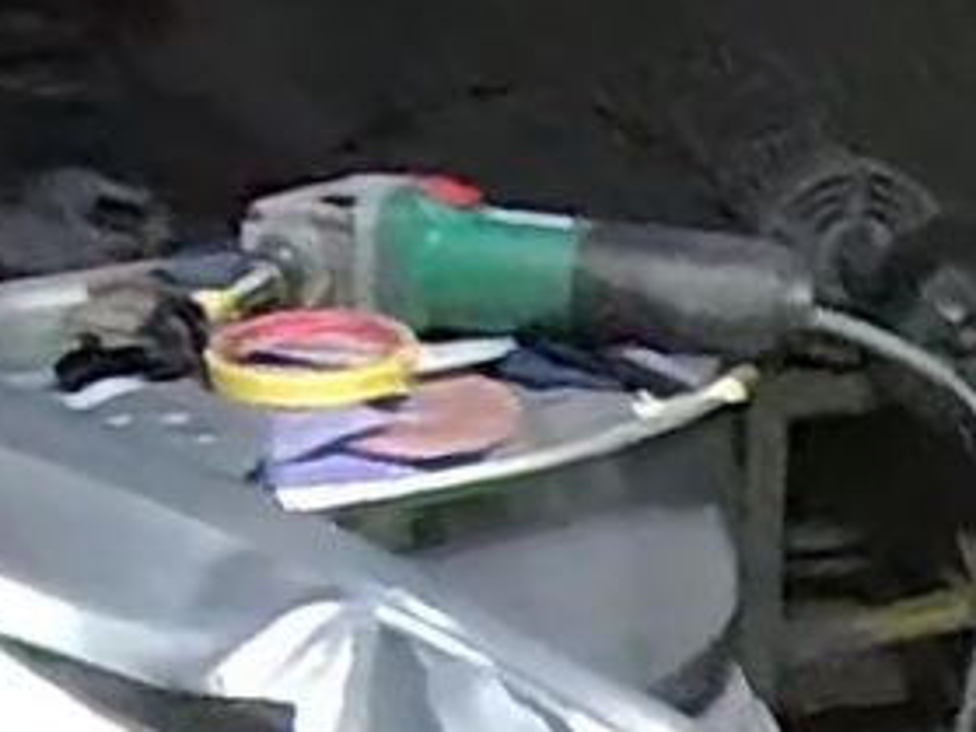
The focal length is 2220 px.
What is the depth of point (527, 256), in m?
0.982
